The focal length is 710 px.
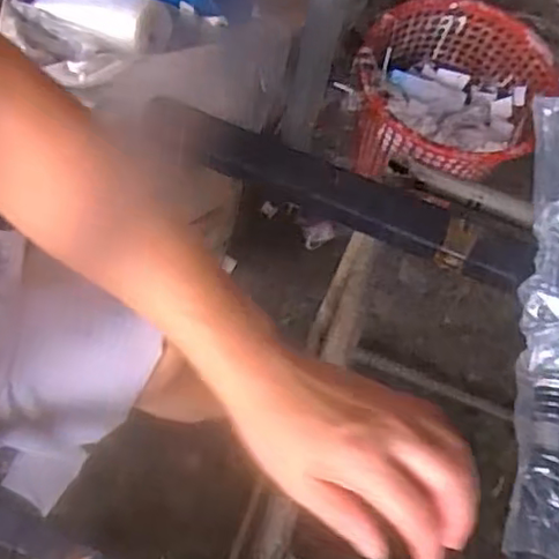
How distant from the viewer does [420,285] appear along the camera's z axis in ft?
3.783

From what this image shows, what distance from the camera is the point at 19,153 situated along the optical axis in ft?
1.109

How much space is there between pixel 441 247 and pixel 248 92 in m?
0.344

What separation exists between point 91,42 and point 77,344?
392mm

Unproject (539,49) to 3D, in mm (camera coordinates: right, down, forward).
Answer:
(374, -335, 1050)

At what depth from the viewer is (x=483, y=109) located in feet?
3.623

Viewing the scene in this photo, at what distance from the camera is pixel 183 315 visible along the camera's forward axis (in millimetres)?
385

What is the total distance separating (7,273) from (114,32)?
0.388m

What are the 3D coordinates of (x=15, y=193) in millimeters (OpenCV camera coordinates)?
(-136, -44, 355)

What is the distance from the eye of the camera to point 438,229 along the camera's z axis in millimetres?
589

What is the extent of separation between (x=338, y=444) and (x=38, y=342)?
25.5cm

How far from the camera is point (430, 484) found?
1.274ft

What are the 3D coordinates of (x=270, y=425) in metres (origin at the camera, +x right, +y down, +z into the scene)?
(-0.006, 0.077, 0.388)

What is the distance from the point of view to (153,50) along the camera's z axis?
31.03 inches

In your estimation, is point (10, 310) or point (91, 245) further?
point (10, 310)

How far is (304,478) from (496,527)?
2.381 ft

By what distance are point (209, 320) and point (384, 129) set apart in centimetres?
67.4

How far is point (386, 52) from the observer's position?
108.6cm

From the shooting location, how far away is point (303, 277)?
45.18 inches
